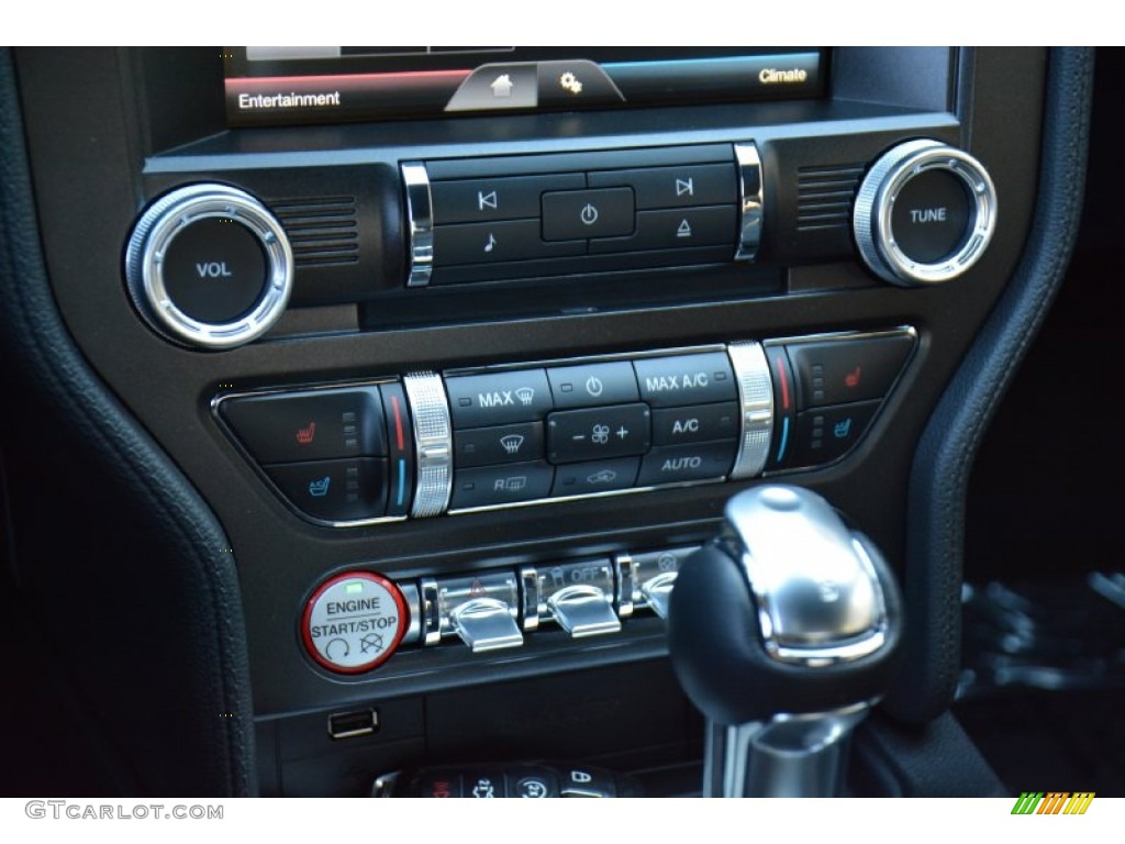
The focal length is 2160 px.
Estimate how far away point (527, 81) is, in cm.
69.3
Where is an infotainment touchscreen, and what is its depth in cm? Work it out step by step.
Pixel: (503, 79)
Edge pixels: (229, 88), (823, 70)
Apparent span = √((823 - 229)² + (88 - 70)²) = 594 px
Actual span ≈ 18.9 cm
Depth = focal length · actual span / apparent span = 2160 · 18.9 / 594 = 68.7 cm
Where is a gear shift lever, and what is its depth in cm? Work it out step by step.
Pixel: (783, 643)
Edge pixels: (771, 796), (794, 487)
Apparent span = √((794 - 771)² + (796 - 487)²) = 310 px
Actual span ≈ 8.6 cm
Depth = focal length · actual span / apparent span = 2160 · 8.6 / 310 = 59.9 cm
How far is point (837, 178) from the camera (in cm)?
71.1
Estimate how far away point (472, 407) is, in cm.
69.2
